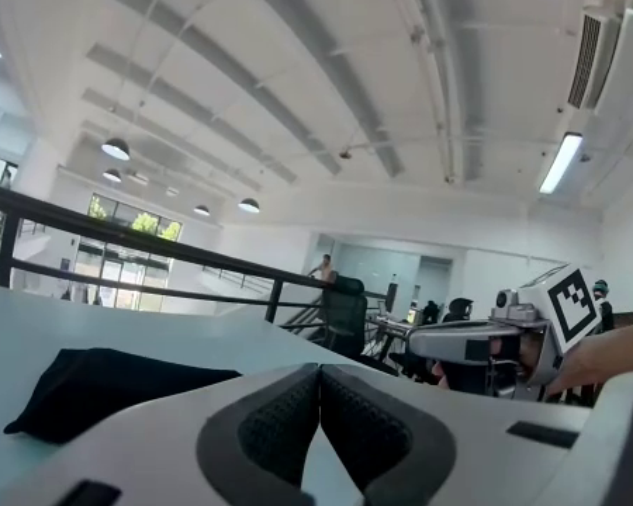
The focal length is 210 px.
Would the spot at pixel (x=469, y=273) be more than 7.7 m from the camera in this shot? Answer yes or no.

no

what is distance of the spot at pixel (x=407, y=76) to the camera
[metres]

2.188 m from the camera.

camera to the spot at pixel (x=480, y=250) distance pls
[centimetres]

339.6 cm, roughly.

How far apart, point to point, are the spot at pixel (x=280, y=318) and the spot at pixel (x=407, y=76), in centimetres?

About 421.9 cm, straight-line.

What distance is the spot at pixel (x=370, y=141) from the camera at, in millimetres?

It's roughly 3537 mm from the lens.

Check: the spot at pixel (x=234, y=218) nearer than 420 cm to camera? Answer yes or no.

no

